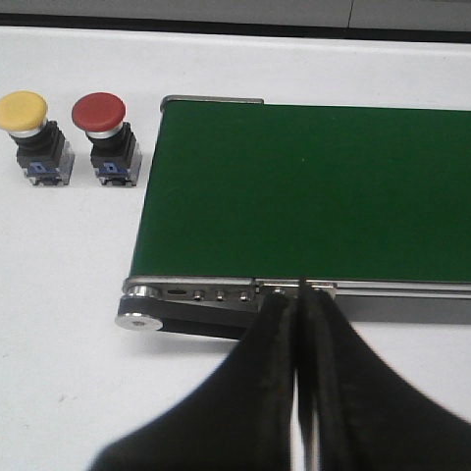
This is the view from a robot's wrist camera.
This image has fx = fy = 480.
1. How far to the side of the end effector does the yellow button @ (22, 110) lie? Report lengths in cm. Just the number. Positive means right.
-20
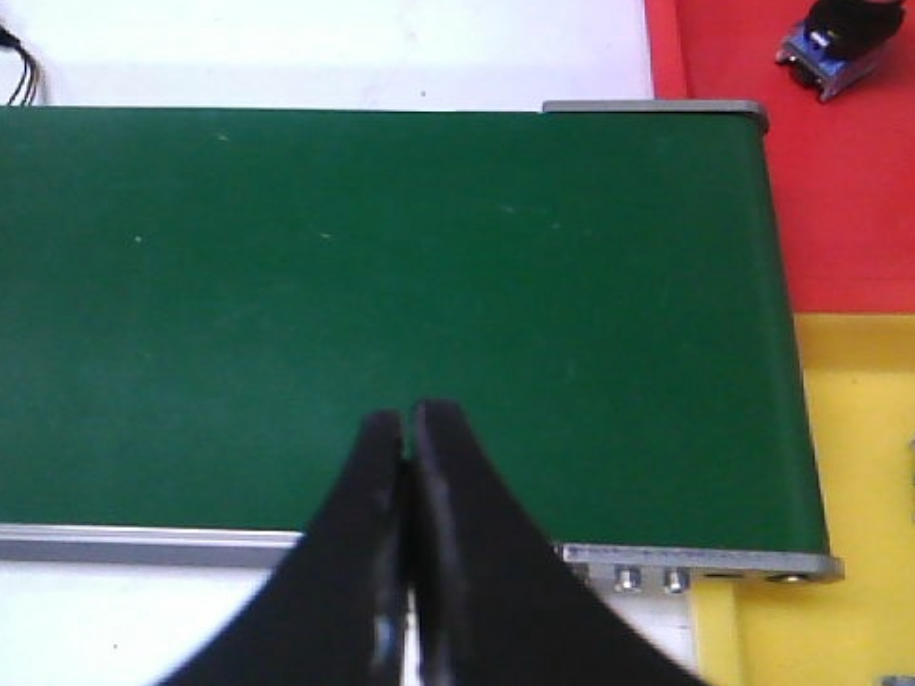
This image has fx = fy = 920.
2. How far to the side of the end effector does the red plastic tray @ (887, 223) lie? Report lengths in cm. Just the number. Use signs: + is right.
19
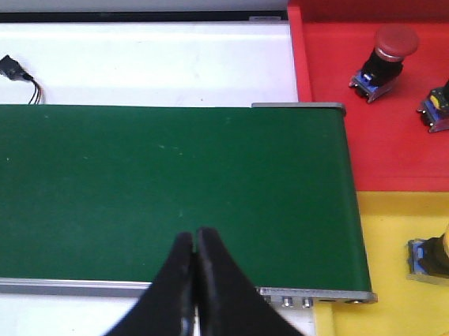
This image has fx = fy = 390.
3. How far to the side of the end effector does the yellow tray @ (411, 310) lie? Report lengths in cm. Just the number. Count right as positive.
17
